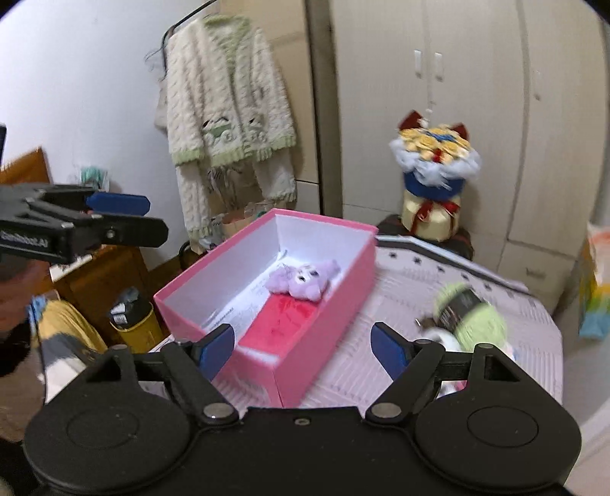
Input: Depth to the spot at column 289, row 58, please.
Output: 40.6 in
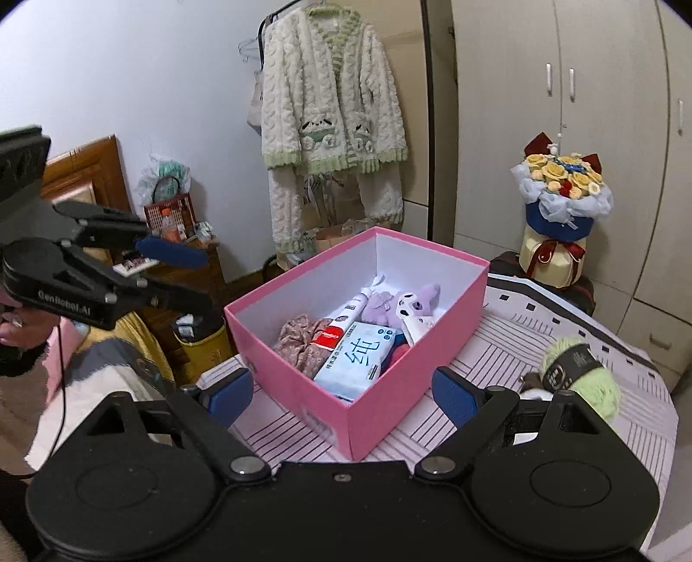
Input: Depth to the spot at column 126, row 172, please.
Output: 45.2 in
